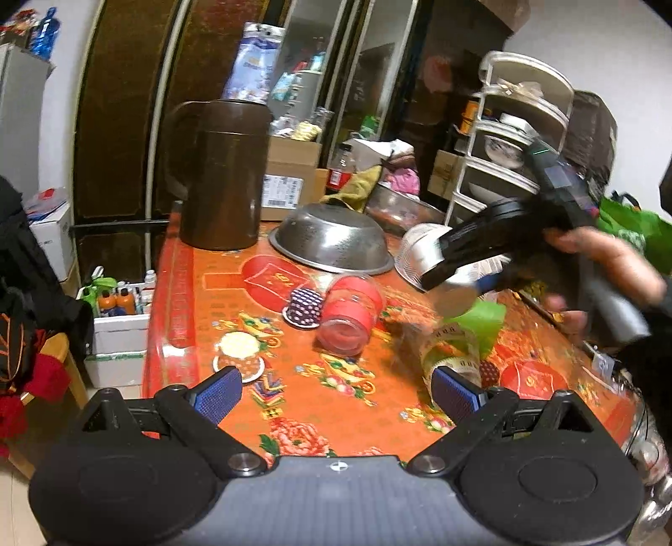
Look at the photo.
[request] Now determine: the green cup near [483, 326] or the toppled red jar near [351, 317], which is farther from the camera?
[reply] the green cup
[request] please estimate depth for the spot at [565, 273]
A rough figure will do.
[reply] ~20 cm
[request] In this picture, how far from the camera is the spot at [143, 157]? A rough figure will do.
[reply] ~85 cm
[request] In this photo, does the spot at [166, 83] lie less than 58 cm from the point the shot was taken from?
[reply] no
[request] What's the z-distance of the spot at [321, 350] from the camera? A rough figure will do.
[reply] ~35 cm
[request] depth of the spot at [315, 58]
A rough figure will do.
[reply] ~92 cm
